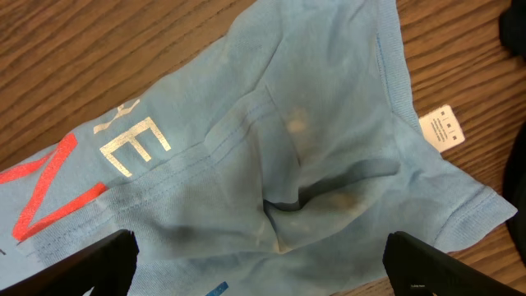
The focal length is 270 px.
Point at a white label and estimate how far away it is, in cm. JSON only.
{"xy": [439, 122], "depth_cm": 17.0}
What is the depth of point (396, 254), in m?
0.088
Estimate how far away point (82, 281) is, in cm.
6.8
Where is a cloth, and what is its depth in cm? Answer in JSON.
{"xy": [261, 168], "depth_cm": 15.6}
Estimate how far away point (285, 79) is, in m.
0.154
